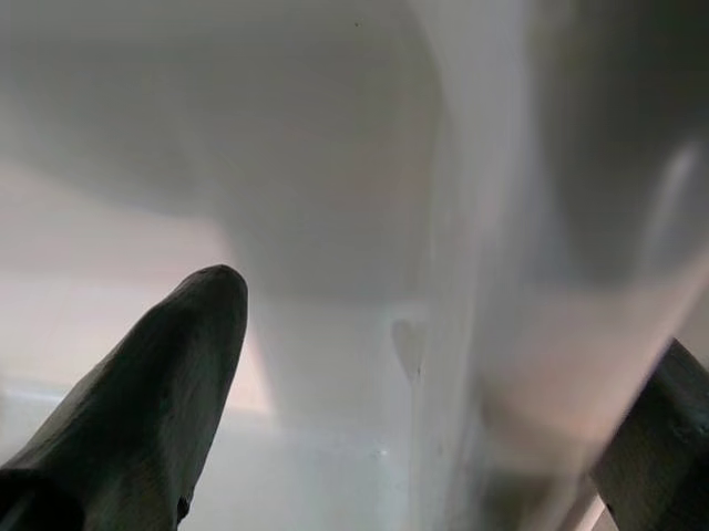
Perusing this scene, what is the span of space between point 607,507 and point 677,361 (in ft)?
0.089

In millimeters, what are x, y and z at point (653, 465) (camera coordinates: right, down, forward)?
(43, 30, 65)

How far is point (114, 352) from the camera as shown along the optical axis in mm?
64

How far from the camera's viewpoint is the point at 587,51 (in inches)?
4.88

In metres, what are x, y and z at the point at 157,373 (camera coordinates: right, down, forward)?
(-0.028, 0.016, 0.064)

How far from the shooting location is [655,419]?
64 millimetres

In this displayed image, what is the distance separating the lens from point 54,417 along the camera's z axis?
0.189ft

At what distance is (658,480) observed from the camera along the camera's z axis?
65 millimetres

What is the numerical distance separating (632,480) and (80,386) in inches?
3.20

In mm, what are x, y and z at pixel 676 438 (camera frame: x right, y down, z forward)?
(44, 25, 62)

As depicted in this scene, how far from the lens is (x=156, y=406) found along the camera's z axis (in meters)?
0.062

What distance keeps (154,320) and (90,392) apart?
14mm

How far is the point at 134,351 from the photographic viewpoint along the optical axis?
6.3 centimetres

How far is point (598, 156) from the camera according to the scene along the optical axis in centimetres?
10.0

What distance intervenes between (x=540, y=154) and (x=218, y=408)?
0.308 ft

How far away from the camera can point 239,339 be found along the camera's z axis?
3.69 inches
